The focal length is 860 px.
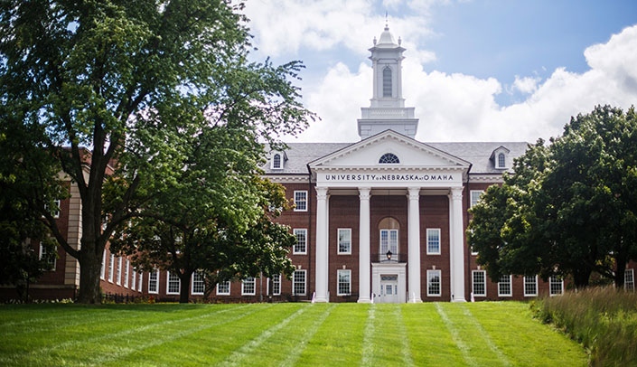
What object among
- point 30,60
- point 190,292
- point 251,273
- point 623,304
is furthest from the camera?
point 190,292

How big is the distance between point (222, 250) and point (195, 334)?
20396 mm

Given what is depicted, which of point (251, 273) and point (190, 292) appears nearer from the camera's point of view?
point (251, 273)

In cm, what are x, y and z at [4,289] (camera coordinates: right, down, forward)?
(-1637, 554, 4491)

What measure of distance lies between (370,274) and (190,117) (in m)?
36.0

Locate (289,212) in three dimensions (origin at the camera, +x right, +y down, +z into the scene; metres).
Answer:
(-2.26, 2.30, 67.25)

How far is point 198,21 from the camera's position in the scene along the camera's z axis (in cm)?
3189

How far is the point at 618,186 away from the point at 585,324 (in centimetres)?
1158

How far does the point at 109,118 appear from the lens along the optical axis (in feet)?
91.0

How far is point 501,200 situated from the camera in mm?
47281

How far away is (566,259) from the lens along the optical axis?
38406 mm

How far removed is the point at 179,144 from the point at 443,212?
131 ft

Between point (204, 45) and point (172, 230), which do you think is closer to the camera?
point (204, 45)

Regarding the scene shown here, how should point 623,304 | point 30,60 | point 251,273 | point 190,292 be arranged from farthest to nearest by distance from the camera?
point 190,292, point 251,273, point 30,60, point 623,304

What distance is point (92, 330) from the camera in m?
21.5

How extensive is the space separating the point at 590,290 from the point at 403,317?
20.3 feet

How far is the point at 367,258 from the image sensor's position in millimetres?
62531

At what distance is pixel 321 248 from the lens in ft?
208

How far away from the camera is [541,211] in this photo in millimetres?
36406

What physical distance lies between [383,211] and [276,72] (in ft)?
112

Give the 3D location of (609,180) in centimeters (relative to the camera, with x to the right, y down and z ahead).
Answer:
(1179, -13, 3484)

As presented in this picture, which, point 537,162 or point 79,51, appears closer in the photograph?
point 79,51

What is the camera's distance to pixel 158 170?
28.3 m
